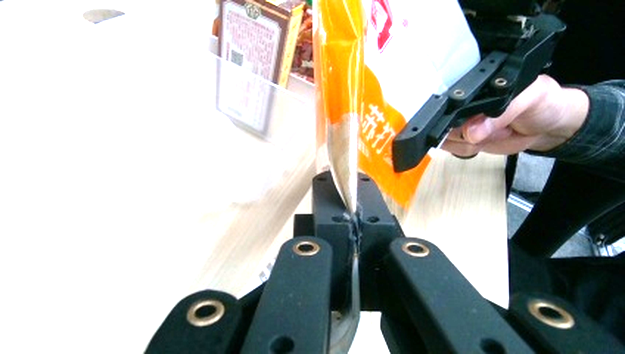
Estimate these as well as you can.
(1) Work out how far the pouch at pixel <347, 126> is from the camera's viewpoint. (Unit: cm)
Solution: 9.2 cm
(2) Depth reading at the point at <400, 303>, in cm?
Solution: 7.0 cm
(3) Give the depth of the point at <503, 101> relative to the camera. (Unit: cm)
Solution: 17.0 cm
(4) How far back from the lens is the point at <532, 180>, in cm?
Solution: 133.8 cm
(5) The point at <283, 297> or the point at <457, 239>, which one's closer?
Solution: the point at <283, 297>
